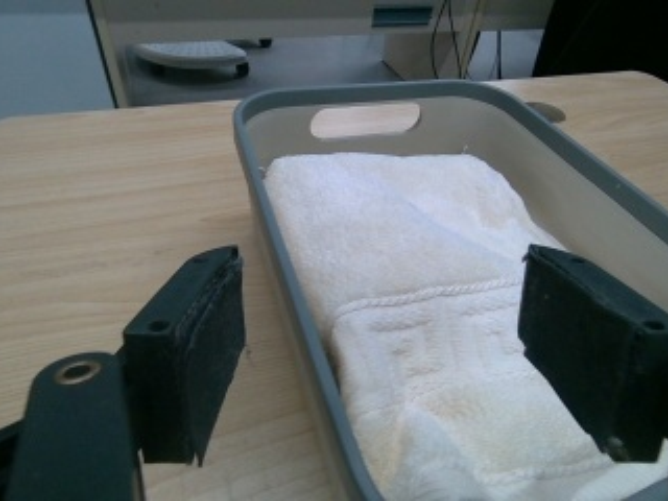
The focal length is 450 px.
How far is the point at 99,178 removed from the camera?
35.7 centimetres

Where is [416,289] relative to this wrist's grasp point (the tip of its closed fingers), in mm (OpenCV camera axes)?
(26, 9, 86)

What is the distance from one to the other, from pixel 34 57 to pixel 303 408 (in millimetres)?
1309

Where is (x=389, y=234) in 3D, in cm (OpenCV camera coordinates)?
(2.7, -0.8, 22.4)

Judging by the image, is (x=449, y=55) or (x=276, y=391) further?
(x=449, y=55)

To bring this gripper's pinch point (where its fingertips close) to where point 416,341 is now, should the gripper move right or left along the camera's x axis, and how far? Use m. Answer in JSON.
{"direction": "right", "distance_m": 0.023}

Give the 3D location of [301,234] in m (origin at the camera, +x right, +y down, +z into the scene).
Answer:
(-0.016, -0.008, 0.219)

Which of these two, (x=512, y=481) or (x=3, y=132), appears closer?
(x=512, y=481)

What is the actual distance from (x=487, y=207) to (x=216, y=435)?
197 millimetres

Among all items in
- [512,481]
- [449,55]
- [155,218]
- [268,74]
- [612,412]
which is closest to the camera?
[612,412]

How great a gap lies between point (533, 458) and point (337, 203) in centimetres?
14.3

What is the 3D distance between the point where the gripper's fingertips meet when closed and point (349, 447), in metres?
0.05

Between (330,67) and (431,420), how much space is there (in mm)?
2024

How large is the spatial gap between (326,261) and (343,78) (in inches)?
73.34

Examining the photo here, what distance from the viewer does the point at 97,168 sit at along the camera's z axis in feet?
1.20

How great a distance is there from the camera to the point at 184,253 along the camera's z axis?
0.31m

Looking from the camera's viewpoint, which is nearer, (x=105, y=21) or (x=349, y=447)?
(x=349, y=447)

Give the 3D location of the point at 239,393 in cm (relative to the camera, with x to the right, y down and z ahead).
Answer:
(-5.0, 7.5, 23.9)

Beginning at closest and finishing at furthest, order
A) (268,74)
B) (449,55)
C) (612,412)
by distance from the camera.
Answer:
1. (612,412)
2. (449,55)
3. (268,74)

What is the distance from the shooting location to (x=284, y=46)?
6.915 ft

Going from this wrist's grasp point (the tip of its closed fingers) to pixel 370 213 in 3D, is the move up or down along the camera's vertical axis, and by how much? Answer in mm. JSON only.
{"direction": "up", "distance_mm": 26}

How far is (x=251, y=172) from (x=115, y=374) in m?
0.17

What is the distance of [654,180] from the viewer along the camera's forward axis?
41.9 cm

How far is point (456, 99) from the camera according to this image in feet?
1.07

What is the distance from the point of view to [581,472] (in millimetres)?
163

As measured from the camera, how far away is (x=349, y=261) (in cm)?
20.6

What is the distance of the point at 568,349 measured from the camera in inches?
3.31
